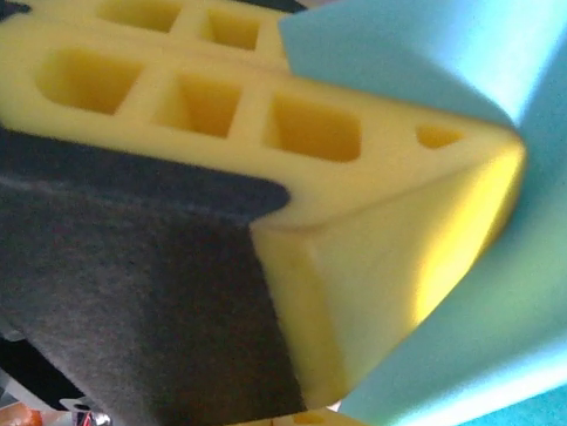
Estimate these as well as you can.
depth separation the spot at pixel column 315, row 142 to the spot at pixel column 312, row 0 = 0.038 m
depth separation the spot at pixel column 83, row 135 to the spot at pixel column 124, row 22 = 0.022 m
the spot at pixel column 13, row 323 z distance from camera = 0.050 m
distance from camera to the spot at pixel column 245, row 224 = 0.038 m
range the spot at pixel column 417, row 216 to the spot at pixel column 124, row 22 = 0.047 m
the spot at pixel column 417, row 216 depth value = 0.047 m
